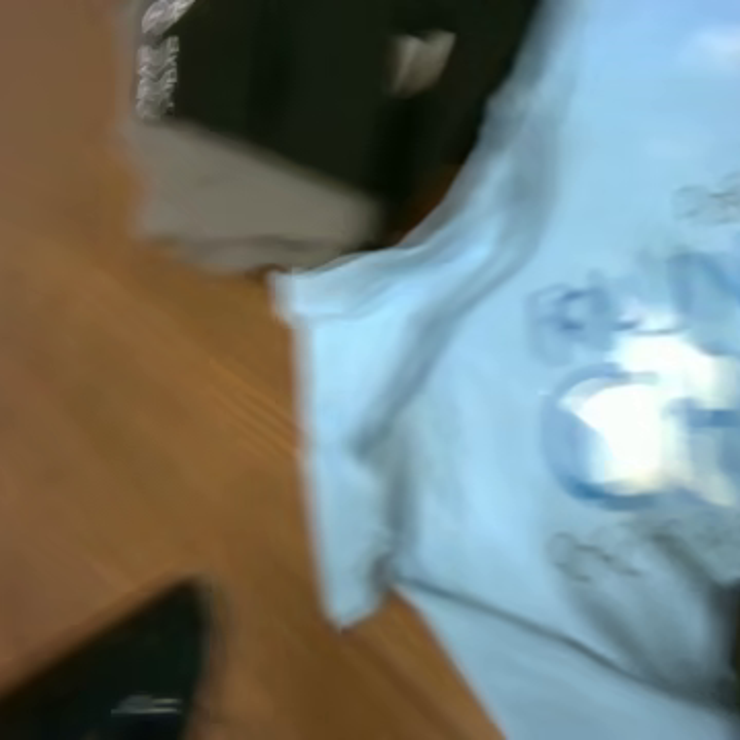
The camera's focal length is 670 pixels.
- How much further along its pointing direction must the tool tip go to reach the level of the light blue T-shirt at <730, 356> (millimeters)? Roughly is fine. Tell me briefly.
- Around 165mm forward.
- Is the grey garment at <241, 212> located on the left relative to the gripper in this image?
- Yep
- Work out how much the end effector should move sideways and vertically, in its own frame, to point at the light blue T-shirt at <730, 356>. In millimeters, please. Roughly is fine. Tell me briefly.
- You'd move 101mm to the right and 32mm down.
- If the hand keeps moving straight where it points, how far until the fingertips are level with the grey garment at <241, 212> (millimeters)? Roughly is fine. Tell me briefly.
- That'd be 297mm.
